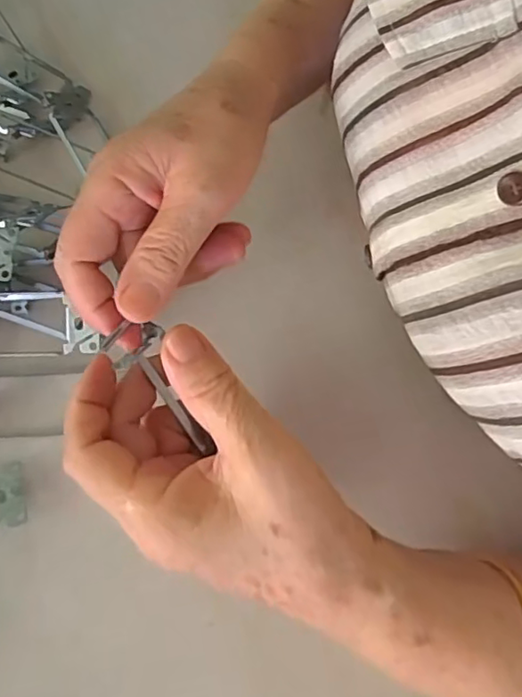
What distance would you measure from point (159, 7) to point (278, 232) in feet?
0.670

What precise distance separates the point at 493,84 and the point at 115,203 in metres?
0.162

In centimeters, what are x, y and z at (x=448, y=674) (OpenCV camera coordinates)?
(6.8, 11.7, 27.7)

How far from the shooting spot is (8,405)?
0.339 meters

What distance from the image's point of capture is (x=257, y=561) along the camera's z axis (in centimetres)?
25.5

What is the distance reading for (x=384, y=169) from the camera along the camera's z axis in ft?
0.828

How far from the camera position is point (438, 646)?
0.896 feet

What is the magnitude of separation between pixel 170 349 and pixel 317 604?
4.42 inches

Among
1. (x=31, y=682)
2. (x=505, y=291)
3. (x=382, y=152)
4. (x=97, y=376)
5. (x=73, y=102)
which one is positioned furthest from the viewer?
(x=73, y=102)

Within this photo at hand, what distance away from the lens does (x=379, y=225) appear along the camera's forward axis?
26.7cm

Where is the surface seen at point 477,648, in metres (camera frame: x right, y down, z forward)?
(0.080, 0.107, 0.276)

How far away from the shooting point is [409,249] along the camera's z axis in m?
0.252

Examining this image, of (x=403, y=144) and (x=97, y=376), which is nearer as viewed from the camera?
(x=403, y=144)

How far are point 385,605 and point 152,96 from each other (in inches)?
12.87

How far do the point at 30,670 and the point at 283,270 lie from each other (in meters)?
0.251

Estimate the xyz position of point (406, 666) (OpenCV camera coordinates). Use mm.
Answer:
(52, 114, 275)

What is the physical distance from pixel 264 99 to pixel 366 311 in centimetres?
16.3

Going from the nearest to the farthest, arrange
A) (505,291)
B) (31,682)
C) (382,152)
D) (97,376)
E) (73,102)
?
(505,291) < (382,152) < (97,376) < (31,682) < (73,102)

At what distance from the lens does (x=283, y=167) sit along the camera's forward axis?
0.384 metres

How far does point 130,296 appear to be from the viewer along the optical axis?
24.7 cm

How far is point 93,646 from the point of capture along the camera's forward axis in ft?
1.091

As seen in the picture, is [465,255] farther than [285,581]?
No

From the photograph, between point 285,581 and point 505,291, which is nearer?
point 505,291
